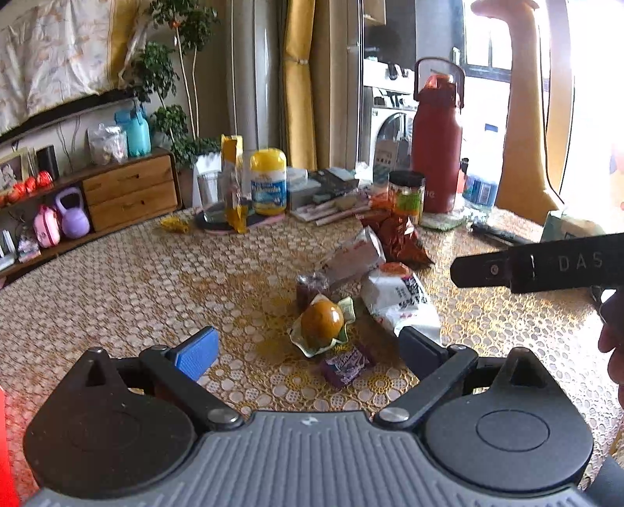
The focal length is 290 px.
Between the small purple packet at [345, 367] and the point at [247, 246], the lens is nearest to the small purple packet at [345, 367].
Of the point at [490, 305] and the point at [200, 62], the more remote from the camera is the point at [200, 62].
Depth comparison of the point at [323, 181] and the point at [256, 120]: the farther is the point at [256, 120].
Between the point at [373, 211] and the point at [414, 277], the one that lies farther from the camera is the point at [373, 211].
